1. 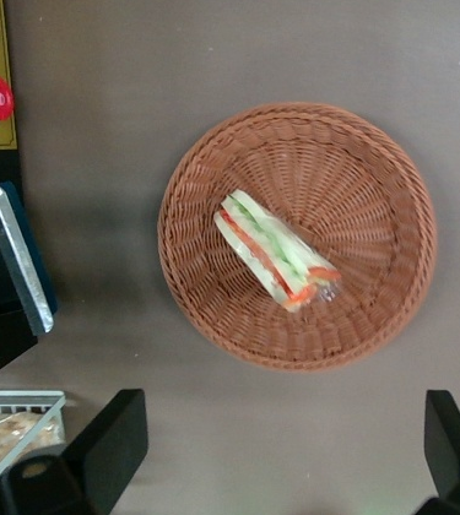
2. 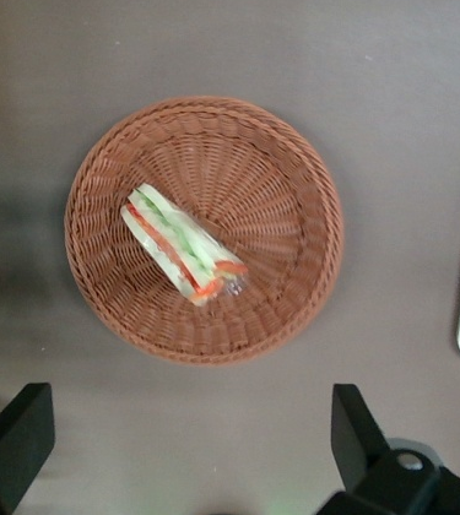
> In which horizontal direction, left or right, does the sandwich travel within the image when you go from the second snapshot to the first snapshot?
right
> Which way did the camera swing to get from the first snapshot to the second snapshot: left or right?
right
